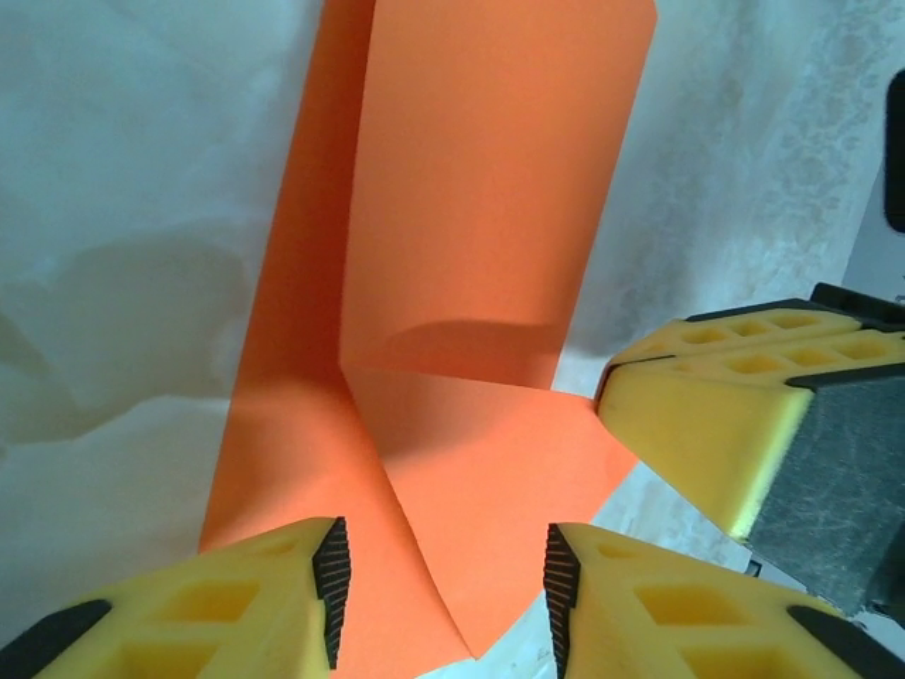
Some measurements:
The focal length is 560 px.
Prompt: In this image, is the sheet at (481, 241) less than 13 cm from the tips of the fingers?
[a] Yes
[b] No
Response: [a] Yes

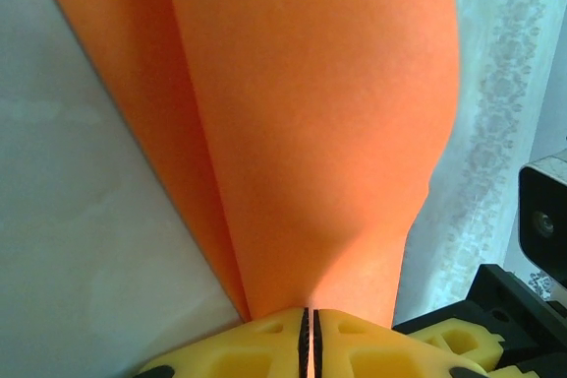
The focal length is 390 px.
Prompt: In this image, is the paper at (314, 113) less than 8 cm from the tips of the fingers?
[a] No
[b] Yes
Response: [b] Yes

